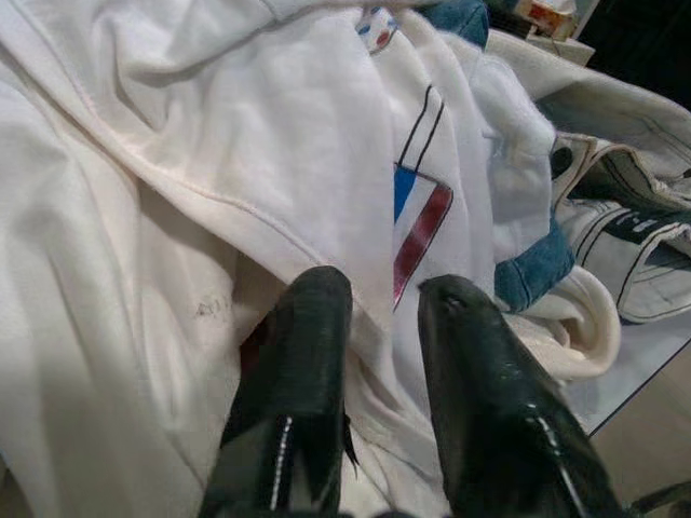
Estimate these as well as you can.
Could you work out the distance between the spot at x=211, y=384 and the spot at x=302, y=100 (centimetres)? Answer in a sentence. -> The spot at x=302, y=100 lies at a distance from the spot at x=211, y=384 of about 8.7 cm.
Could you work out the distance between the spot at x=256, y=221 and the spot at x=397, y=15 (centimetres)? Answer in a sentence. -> The spot at x=397, y=15 lies at a distance from the spot at x=256, y=221 of about 10.2 cm.
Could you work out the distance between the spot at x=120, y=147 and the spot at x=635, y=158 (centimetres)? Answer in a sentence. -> The spot at x=635, y=158 lies at a distance from the spot at x=120, y=147 of about 28.3 cm.
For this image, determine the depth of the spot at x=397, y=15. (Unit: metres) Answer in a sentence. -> The depth of the spot at x=397, y=15 is 0.162 m.
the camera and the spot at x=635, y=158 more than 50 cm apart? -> No.
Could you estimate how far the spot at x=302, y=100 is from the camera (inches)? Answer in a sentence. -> The estimated depth of the spot at x=302, y=100 from the camera is 5.3 in.
